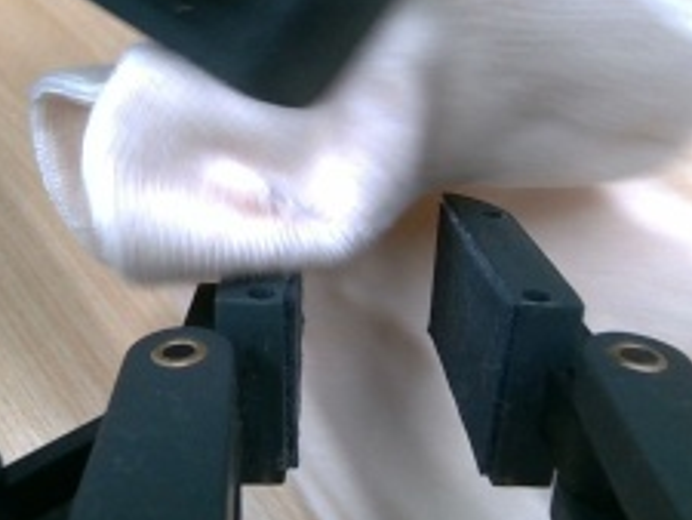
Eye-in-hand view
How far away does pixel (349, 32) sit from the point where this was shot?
7 centimetres.
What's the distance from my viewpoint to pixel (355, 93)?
8 centimetres.
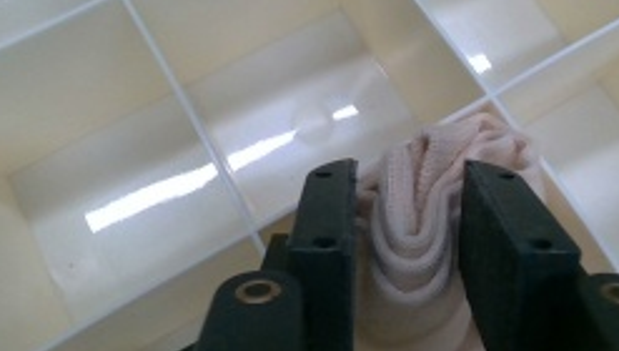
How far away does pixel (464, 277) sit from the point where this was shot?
9 centimetres.
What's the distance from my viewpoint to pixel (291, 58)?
17 centimetres.
